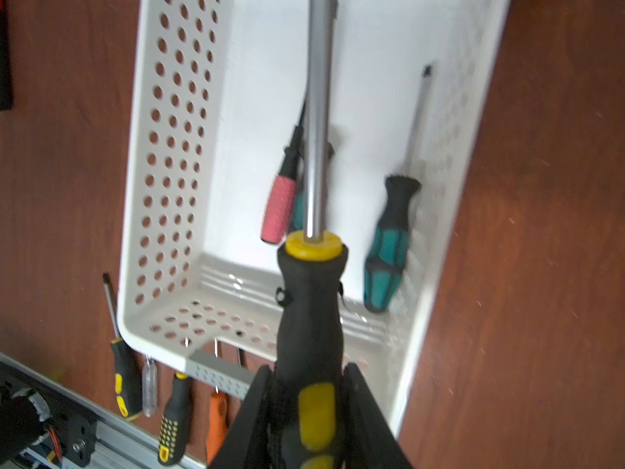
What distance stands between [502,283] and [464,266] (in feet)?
0.094

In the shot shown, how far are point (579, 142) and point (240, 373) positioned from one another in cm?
27.8

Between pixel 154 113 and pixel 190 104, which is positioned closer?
pixel 154 113

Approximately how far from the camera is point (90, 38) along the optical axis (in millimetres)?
284

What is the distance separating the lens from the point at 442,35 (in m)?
0.191

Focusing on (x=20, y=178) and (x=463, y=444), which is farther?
(x=20, y=178)

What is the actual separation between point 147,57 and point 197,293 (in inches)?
7.50

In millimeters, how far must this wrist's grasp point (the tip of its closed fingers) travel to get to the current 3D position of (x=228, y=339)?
143

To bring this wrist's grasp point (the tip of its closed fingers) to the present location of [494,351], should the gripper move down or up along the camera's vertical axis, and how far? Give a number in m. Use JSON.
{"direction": "down", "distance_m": 0.037}

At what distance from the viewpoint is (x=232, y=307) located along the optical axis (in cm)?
25.6

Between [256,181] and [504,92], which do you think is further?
[256,181]

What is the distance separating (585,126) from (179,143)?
297 mm

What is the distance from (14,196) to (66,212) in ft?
0.318

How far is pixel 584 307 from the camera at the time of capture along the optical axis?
0.631 feet

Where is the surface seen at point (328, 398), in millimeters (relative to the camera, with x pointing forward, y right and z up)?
(67, 4, -39)

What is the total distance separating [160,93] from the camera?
0.193 meters

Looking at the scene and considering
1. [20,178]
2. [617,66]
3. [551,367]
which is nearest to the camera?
[617,66]

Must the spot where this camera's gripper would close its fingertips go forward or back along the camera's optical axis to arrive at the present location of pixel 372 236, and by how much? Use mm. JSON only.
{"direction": "forward", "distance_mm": 126}

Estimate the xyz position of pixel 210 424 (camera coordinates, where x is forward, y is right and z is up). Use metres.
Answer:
(0.271, -0.105, -0.182)

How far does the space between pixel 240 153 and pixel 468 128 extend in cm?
18.7

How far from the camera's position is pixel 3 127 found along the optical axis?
1.094 feet

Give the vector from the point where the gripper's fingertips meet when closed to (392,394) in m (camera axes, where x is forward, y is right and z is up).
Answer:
(0.065, 0.050, -0.041)

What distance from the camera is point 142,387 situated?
0.299 m

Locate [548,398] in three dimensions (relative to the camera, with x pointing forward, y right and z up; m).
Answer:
(0.204, 0.179, -0.116)

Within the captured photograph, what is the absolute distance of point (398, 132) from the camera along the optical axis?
0.206 meters

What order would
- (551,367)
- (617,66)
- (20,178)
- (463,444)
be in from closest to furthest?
(617,66)
(551,367)
(463,444)
(20,178)

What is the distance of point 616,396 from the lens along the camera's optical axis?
0.194 m
